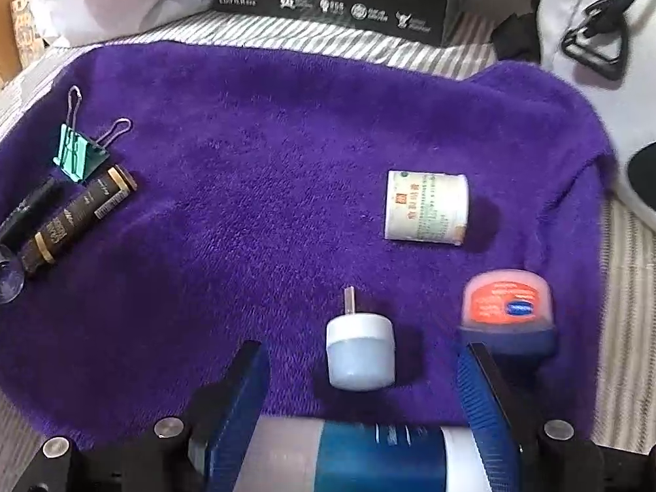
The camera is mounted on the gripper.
how wide the white jar at column 426, row 206 is?
3 cm
How far back from the lens is the bottle at column 356, row 479?
9 cm
How far into the scene is the white jar at column 426, row 206, counting from the camera?
15 cm
